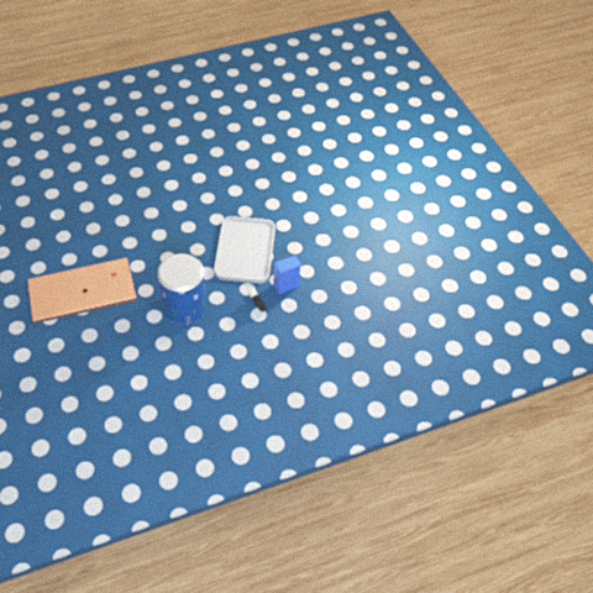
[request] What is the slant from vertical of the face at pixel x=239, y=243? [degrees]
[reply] 90
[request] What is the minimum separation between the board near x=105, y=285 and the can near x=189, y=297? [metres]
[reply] 0.050
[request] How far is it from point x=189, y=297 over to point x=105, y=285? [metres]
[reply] 0.187
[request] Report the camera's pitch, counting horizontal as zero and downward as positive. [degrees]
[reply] 56
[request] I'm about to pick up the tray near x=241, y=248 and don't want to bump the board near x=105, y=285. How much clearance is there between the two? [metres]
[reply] 0.147
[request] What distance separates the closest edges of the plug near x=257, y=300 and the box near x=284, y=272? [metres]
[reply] 0.034
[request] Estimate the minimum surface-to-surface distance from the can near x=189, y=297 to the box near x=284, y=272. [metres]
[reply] 0.125
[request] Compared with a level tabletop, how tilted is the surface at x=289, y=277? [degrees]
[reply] 90
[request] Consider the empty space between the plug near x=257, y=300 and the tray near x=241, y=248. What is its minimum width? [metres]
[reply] 0.018
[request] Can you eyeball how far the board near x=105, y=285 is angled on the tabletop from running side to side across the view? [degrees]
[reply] 18
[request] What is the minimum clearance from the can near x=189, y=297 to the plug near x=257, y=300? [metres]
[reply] 0.077
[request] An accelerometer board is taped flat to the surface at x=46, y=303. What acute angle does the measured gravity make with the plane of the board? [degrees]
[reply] 90
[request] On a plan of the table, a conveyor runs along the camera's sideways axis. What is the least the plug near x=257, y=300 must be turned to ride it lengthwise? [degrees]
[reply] 59
